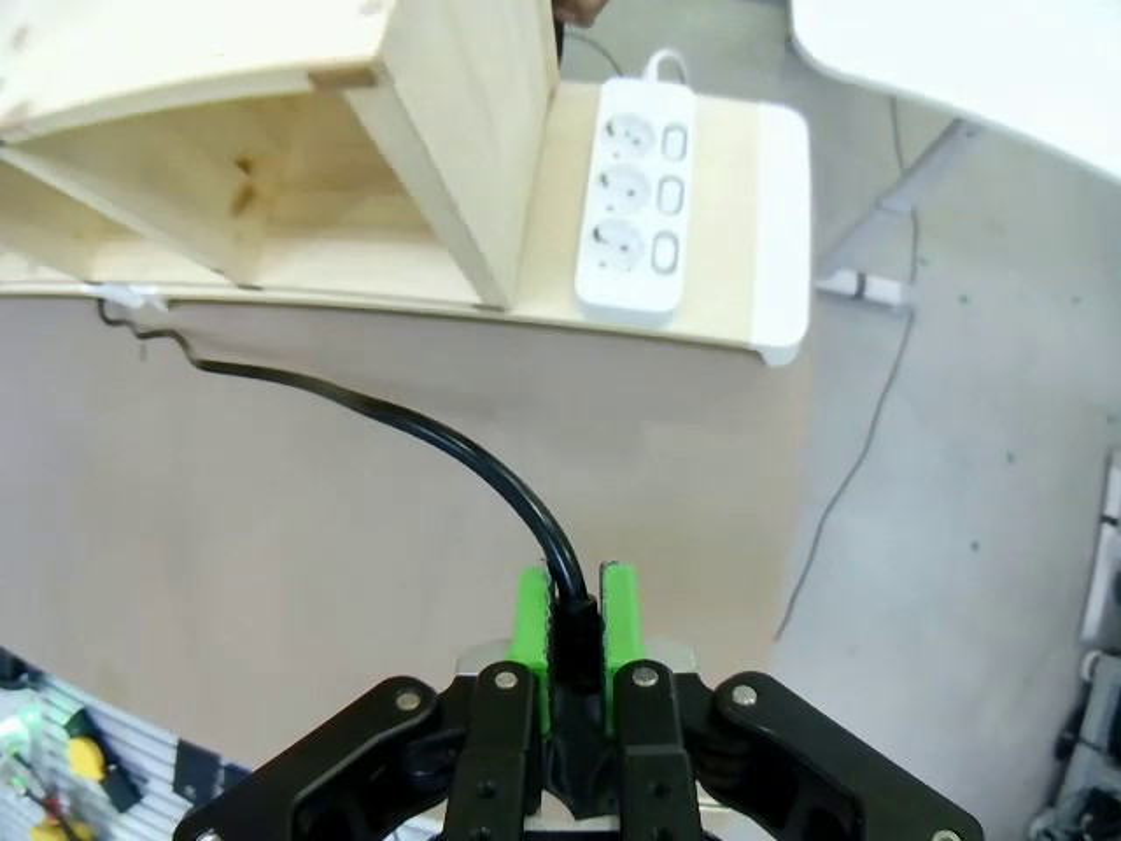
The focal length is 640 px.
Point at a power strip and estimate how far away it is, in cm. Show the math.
Position in the image: (633, 253)
Endpoints: (585, 197), (688, 206)
Span in the image = √((688 − 585)² + (206 − 197)²) = 103 px
True span ≈ 6.8 cm
Depth = focal length × true span ÷ span in the image = 640 × 6.8 ÷ 103 = 42.3 cm
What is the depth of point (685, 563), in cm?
46.6
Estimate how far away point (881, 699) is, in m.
1.317
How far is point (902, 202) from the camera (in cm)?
90.8
